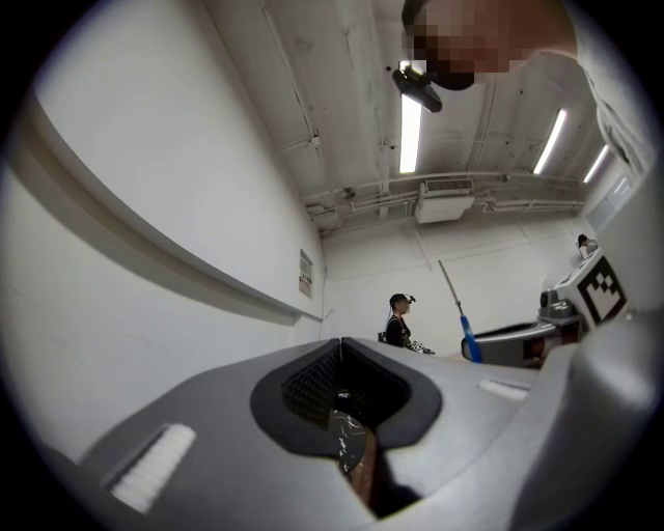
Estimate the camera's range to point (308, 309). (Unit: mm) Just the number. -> 1729
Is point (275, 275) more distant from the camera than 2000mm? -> no
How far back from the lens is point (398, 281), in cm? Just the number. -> 225.2
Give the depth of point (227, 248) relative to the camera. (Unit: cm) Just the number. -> 75.5
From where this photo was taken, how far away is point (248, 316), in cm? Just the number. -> 100.7
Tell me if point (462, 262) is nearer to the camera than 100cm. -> no
